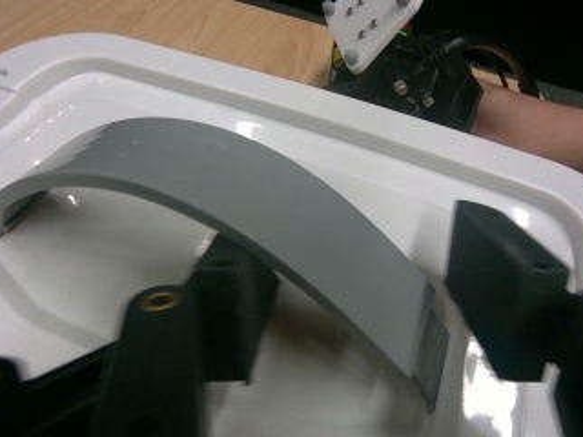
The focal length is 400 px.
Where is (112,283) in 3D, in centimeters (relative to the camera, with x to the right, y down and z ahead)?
(-5.3, 1.9, 12.2)

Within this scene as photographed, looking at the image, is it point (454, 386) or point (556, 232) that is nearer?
point (454, 386)

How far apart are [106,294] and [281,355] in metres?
0.055

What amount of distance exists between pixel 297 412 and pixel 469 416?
4.2 cm

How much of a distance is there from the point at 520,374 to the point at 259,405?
6.0 cm

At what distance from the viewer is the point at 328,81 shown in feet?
1.201

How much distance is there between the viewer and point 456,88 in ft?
0.662

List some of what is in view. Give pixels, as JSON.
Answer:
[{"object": "grey arched handle", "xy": [241, 210]}]

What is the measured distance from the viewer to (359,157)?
0.530ft

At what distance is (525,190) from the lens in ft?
0.473

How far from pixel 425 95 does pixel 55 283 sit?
0.580 feet

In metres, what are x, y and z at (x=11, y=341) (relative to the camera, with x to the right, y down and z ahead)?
(-0.071, 0.031, 0.106)

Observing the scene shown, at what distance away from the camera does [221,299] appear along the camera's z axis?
0.246 feet

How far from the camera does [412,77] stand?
0.629ft

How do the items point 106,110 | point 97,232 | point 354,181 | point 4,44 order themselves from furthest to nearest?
point 4,44 > point 106,110 > point 354,181 > point 97,232

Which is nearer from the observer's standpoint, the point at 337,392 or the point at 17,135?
the point at 337,392

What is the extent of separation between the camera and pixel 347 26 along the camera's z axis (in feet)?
0.652

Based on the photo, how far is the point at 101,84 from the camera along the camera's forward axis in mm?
182
